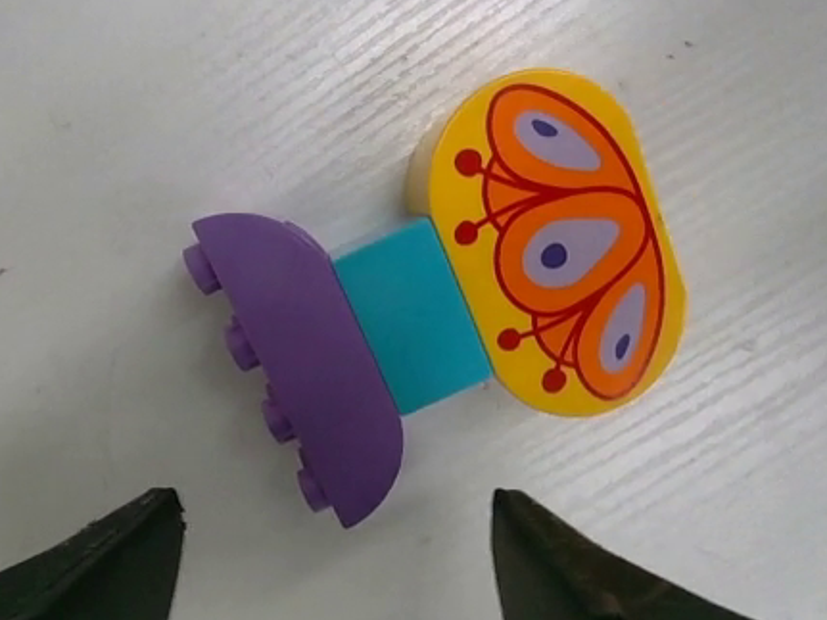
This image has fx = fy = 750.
Prompt: Can you tell me the distance from the gripper's fingers to the purple lego in meters? Just the number.
Response: 0.037

